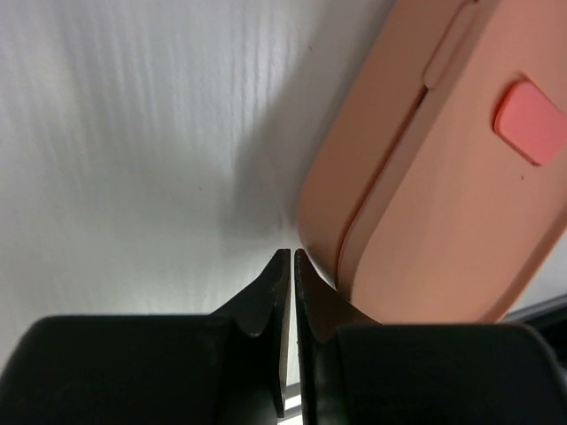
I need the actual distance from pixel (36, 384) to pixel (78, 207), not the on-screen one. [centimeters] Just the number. 10.2
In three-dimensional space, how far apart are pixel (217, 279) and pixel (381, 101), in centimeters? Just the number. 10.0
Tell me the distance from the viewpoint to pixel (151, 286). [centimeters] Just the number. 14.2
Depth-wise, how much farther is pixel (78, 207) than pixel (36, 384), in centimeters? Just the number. 8.8
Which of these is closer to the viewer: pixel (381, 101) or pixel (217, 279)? pixel (381, 101)
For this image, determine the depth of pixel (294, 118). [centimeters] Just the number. 13.4
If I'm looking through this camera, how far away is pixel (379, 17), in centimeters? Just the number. 13.1
